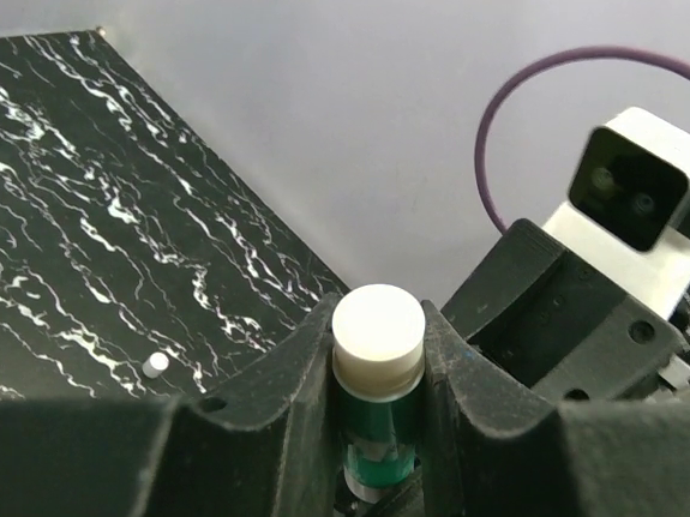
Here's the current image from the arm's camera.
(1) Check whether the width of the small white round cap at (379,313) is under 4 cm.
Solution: yes
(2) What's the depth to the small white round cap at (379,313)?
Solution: 9.7 cm
